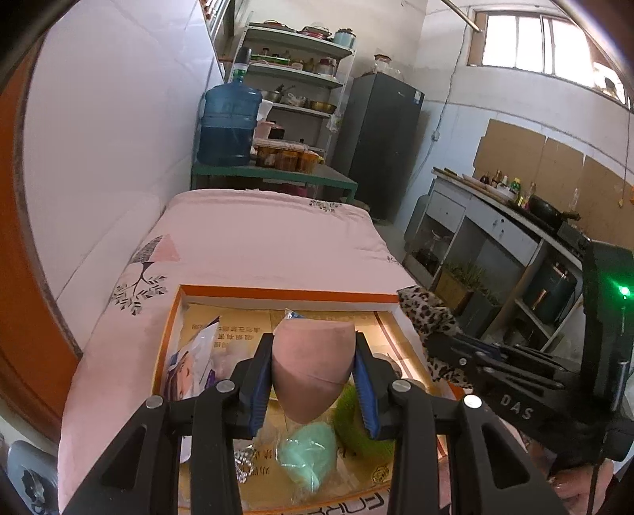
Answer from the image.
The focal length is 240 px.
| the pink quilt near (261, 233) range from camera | 46.2 centimetres. |
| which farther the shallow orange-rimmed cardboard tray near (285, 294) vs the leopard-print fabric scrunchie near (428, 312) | The shallow orange-rimmed cardboard tray. |
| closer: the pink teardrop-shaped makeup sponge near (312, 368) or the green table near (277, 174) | The pink teardrop-shaped makeup sponge. |
